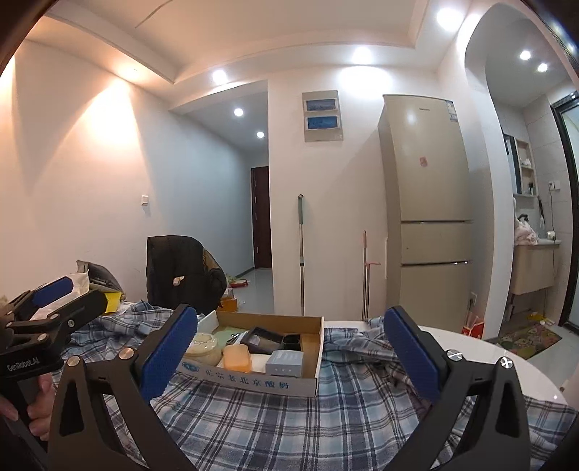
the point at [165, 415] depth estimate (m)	0.19
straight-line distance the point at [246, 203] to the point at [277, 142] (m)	2.79
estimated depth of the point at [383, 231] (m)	1.62
